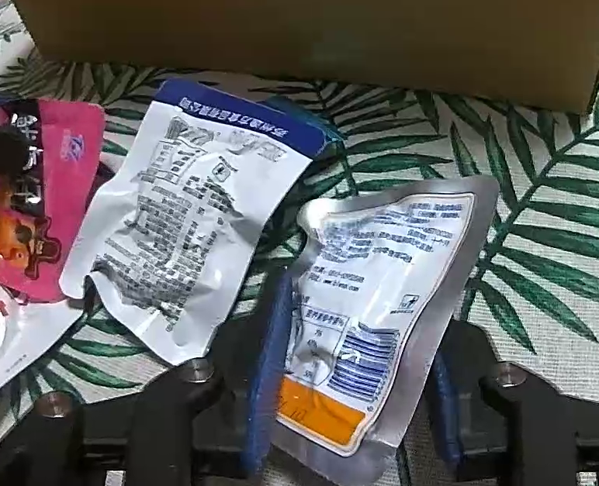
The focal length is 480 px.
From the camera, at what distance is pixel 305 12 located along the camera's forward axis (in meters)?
0.16

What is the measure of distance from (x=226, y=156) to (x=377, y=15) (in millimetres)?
73

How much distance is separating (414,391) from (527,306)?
5.1 centimetres

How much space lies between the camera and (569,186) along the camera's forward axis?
0.14m

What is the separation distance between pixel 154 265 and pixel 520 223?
11.2 centimetres

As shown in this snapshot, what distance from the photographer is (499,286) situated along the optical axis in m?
0.13

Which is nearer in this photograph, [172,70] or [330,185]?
[330,185]

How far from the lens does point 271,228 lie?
156 mm

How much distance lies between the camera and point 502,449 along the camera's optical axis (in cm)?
7.0

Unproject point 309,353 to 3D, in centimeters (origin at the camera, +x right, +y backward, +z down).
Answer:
(0.2, -11.1, 2.6)

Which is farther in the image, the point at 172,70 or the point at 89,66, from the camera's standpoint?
the point at 89,66

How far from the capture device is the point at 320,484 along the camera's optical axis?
11.0cm

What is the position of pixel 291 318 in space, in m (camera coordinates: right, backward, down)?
(-0.002, -0.117, 0.019)

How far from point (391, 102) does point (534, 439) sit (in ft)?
0.46

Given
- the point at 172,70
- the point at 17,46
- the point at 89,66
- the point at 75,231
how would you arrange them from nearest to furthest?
the point at 75,231 < the point at 172,70 < the point at 89,66 < the point at 17,46

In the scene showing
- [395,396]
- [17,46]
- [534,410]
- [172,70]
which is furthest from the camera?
[17,46]

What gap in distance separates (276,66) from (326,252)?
10.5 centimetres

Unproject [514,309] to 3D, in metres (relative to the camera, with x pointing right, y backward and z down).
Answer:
(0.059, -0.124, 0.020)

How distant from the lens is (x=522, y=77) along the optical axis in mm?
150

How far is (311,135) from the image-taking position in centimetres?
14.9

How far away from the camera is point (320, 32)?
0.17 m

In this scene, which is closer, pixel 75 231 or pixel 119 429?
pixel 119 429
